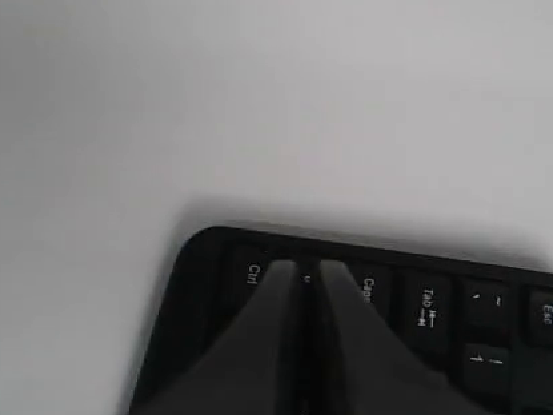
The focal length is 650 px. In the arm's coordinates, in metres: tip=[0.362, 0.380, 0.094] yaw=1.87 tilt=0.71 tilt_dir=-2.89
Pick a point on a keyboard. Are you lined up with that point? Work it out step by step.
Keyboard: pixel (515, 336)
Going straight down, the gripper lands at: (282, 371)
Offset right in the image ≈ 0.072 m
Offset up in the image ≈ 0.010 m
Image right, in the arm's axes = (cos(yaw), sin(yaw)) = (cos(1.87), sin(1.87)) = (-0.295, 0.956)
Image up, in the arm's axes = (-sin(yaw), cos(yaw)) = (-0.956, -0.295)
Move = offset right · image right + offset up · image up = 0.072 · (-0.295, 0.956) + 0.010 · (-0.956, -0.295) = (-0.031, 0.066) m
Target = tip + move = (0.362, 0.380) + (-0.031, 0.066) = (0.331, 0.446) m
Distance to move = √((-0.031)² + 0.066²) = 0.073 m
Lined up (within 0.02 m)? 0.073 ≥ 0.02, so no
